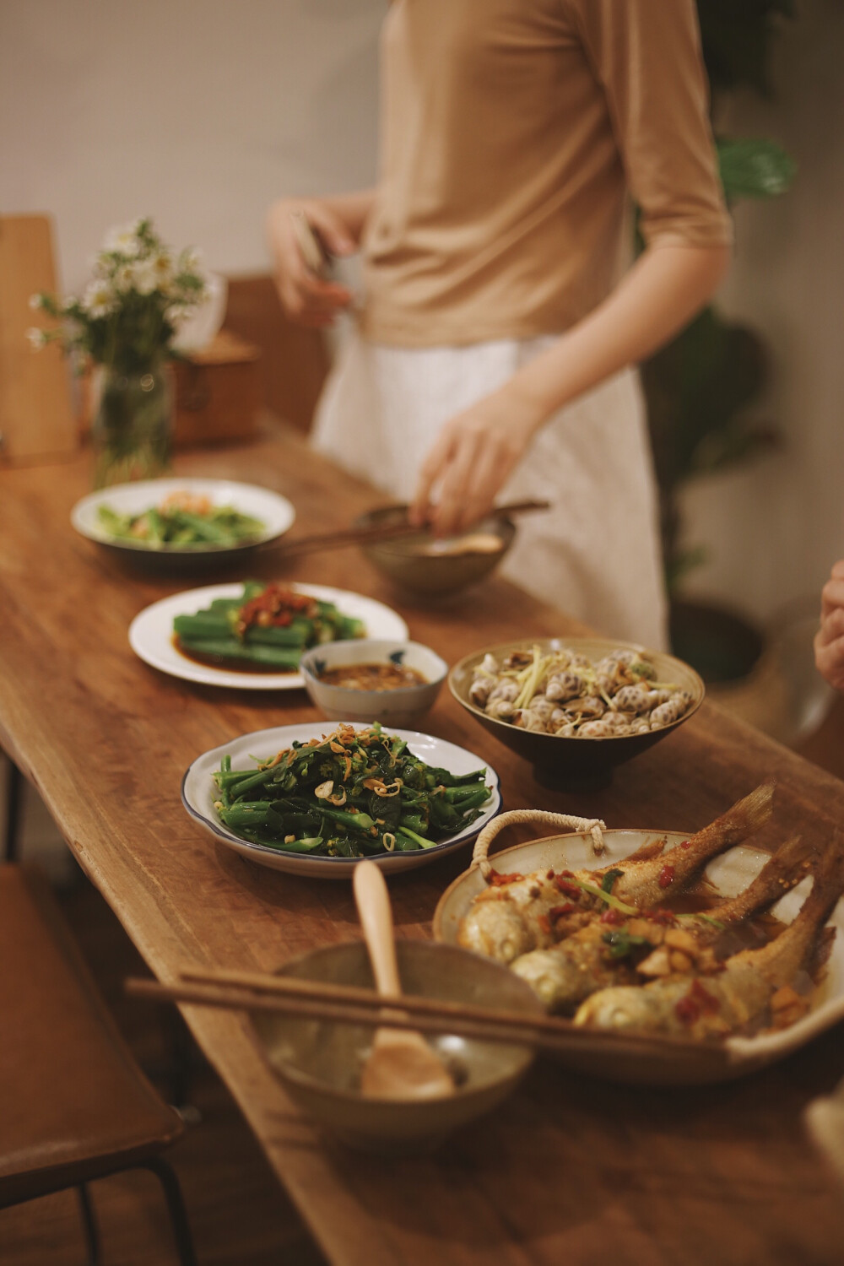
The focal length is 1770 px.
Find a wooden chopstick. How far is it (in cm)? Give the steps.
Location: (410, 1009)
Edge pixels: (127, 984), (724, 1055)
Apparent size = sqrt((724 - 127)^2 + (1055 - 984)^2) = 601 px
Actual size: about 26.7 cm
Distance = focal length * actual size / apparent size = 1770 * 26.7 / 601 = 78.6 cm
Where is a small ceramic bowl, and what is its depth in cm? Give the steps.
Location: (347, 1047)
Edge pixels: (271, 1065), (542, 1012)
Apparent size = sqrt((542 - 271)^2 + (1065 - 1012)^2) = 276 px
Actual size: about 12.4 cm
Distance = focal length * actual size / apparent size = 1770 * 12.4 / 276 = 79.5 cm
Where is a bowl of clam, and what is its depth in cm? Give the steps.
Location: (577, 701)
Edge pixels: (453, 694), (699, 706)
Apparent size = sqrt((699 - 453)^2 + (706 - 694)^2) = 246 px
Actual size: about 14.6 cm
Distance = focal length * actual size / apparent size = 1770 * 14.6 / 246 = 105.0 cm
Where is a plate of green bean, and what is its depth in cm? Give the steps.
Location: (339, 798)
Edge pixels: (182, 795), (499, 798)
Apparent size = sqrt((499 - 182)^2 + (798 - 795)^2) = 317 px
Actual size: about 17.3 cm
Distance = focal length * actual size / apparent size = 1770 * 17.3 / 317 = 96.6 cm
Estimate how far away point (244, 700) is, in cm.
118.5
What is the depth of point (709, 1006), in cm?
81.8
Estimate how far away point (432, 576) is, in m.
1.314
